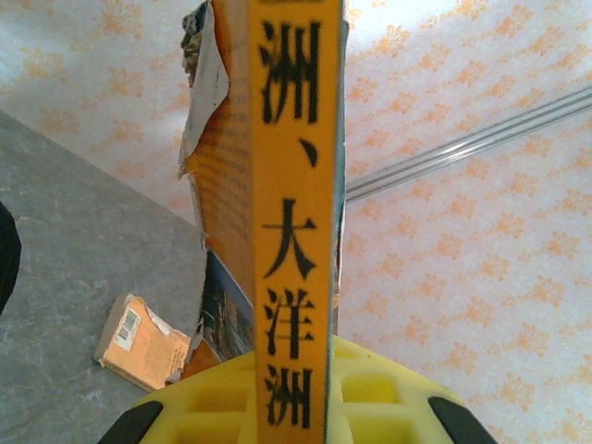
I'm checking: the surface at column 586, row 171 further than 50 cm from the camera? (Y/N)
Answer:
Y
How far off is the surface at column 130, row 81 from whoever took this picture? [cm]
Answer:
50.9
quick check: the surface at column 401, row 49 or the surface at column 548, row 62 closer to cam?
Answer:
surface at column 401, row 49
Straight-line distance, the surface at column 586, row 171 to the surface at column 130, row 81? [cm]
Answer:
83.6
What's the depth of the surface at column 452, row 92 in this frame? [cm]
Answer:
67.0
